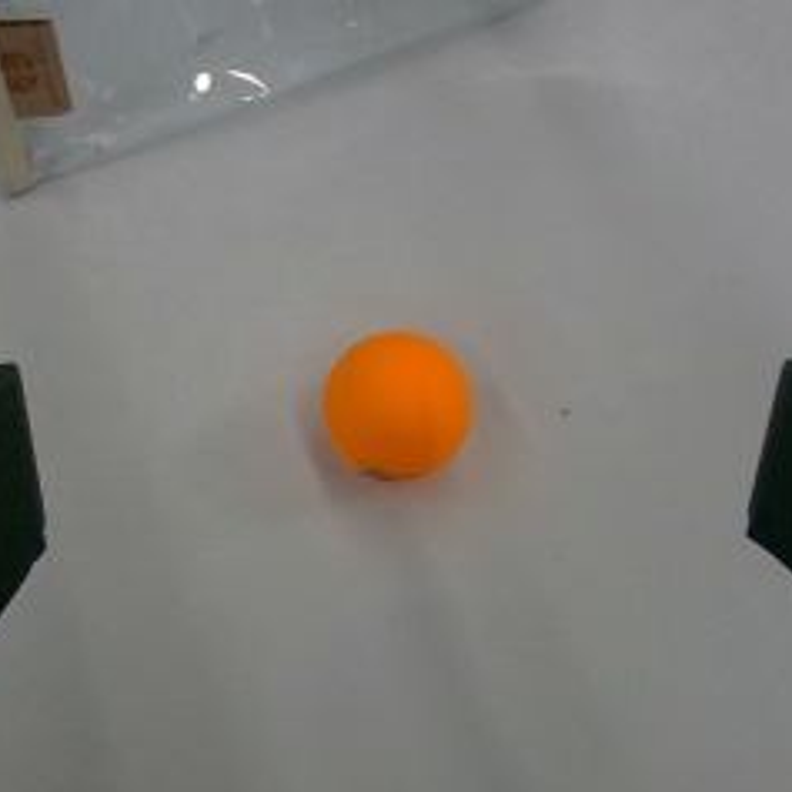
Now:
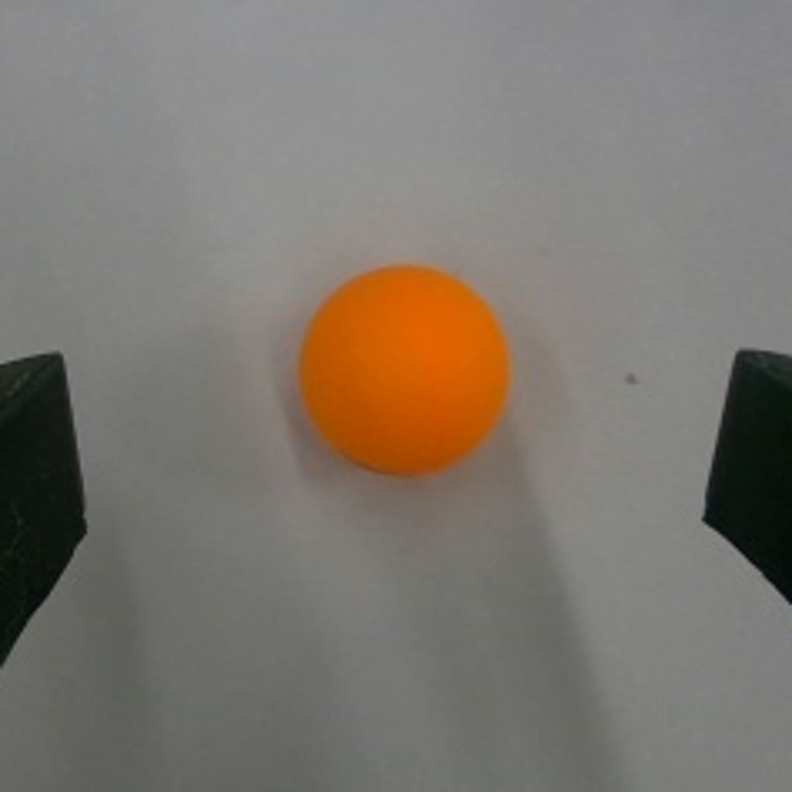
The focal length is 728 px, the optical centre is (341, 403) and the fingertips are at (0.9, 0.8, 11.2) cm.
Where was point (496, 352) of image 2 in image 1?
[463, 391]
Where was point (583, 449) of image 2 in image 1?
[535, 465]
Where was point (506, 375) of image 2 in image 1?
[470, 410]
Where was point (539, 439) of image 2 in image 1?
[501, 461]
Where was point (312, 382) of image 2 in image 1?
[333, 414]
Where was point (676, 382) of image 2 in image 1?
[600, 413]
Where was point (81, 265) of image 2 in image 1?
[148, 364]
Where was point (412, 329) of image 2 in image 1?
[402, 365]
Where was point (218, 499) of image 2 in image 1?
[262, 524]
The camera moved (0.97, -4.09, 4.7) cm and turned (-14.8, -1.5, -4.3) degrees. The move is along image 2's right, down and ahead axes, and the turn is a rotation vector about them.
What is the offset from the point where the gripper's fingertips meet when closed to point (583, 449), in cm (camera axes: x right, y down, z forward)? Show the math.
Same point in image 1: (535, 465)
Lens distortion: small
Corrected for the turn = (535, 465) rotated by (14.8, 1.5, 4.3) degrees = (559, 291)
Disparity in y = 291 − 449 = -158 px
Pixels from centre = 291 − 403 = -112 px
Depth = (focal length × move down − pixels from centre × move ahead) ÷ disparity = (728 × (-4.09) − (-112) × 4.7) ÷ (-158) = (-2977.52 − (-526.4)) ÷ (-158) = -2451.12 ÷ (-158) = 15.5 cm
Right of the camera = (x − centre x) × depth ÷ focal length = (583 − 341) × 15.5 ÷ 728 = 5.2 cm
Down from the camera = (y − centre y) × depth ÷ focal length = (449 − 403) × 15.5 ÷ 728 = 1.0 cm
From the fingertips = (right, down, depth) − fingertips = (5.2, 1.0, 15.5) − (0.9, 0.8, 11.2) = (4.3, 0.2, 4.3) cm
Between the fingers? no
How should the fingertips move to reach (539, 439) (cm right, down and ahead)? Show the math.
Same point in image 1: (501, 461)
Lens distortion: small
Corrected for the turn = (501, 461) rotated by (14.8, 1.5, 4.3) degrees = (525, 284)
Disparity in y = 284 − 439 = -155 px
Pixels from centre = 284 − 403 = -119 px
Depth = (focal length × move down − pixels from centre × move ahead) ÷ disparity = (728 × (-4.09) − (-119) × 4.7) ÷ (-155) = (-2977.52 − (-559.3)) ÷ (-155) = -2418.22 ÷ (-155) = 15.6 cm
Right of the camera = (x − centre x) × depth ÷ focal length = (539 − 341) × 15.6 ÷ 728 = 4.2 cm
Down from the camera = (y − centre y) × depth ÷ focal length = (439 − 403) × 15.6 ÷ 728 = 0.8 cm
From the fingertips = (right, down, depth) − fingertips = (4.2, 0.8, 15.6) − (0.9, 0.8, 11.2) = (3.3, 0.0, 4.4) cm
Between the fingers? no
